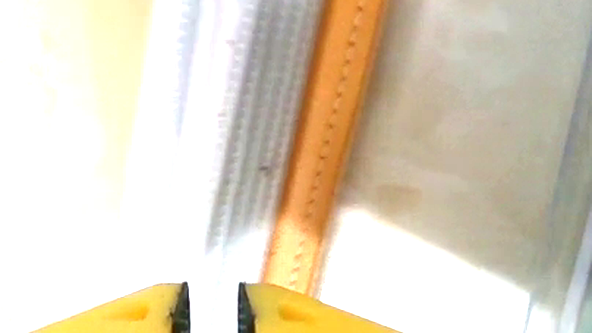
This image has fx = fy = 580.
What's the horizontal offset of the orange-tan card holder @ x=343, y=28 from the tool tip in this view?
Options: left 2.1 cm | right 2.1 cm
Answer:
right 2.1 cm
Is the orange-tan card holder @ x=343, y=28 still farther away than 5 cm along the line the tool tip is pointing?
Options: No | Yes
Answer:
No
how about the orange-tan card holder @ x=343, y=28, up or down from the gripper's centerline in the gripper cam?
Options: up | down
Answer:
up
